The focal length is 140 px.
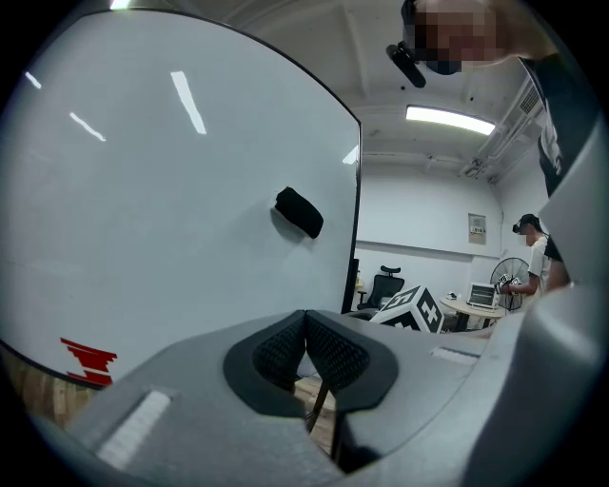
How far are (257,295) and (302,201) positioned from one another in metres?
0.204

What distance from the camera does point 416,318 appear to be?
0.127 meters

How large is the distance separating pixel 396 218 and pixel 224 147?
2984 mm

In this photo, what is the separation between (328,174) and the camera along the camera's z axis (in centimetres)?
38.1

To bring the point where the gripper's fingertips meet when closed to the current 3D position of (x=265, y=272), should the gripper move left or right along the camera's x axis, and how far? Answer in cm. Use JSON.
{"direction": "left", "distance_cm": 8.3}

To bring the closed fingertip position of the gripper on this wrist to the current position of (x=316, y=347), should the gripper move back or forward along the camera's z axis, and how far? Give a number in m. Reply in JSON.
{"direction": "back", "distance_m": 0.024}

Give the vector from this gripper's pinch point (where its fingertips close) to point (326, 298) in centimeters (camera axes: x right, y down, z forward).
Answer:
(5.8, 11.2, 28.8)

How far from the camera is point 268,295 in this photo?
0.913ft

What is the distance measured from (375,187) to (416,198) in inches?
33.32

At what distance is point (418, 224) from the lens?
7.527 feet

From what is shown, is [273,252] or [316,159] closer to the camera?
[273,252]

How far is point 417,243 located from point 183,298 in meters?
3.127

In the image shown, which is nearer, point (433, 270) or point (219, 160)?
point (219, 160)

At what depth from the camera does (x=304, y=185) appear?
0.326 m

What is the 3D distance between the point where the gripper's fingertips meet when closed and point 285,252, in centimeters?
19.9

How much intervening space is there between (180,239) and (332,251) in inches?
13.82

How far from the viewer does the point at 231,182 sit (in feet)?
0.728

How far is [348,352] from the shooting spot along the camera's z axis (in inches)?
2.37

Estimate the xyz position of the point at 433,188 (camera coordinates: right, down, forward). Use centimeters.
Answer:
(256.6, -104.9, 218.3)

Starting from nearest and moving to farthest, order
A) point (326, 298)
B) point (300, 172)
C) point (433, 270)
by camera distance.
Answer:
point (300, 172)
point (326, 298)
point (433, 270)

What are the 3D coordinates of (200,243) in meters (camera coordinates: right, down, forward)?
(-0.163, 0.004, 0.197)

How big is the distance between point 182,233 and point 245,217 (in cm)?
10.6

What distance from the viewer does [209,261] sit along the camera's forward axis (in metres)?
0.207

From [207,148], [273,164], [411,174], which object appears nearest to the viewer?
[207,148]

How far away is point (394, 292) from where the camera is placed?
2156 millimetres

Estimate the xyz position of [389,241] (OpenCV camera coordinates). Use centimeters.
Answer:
(162.9, -0.8, 249.8)

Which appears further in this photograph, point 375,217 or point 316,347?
point 375,217
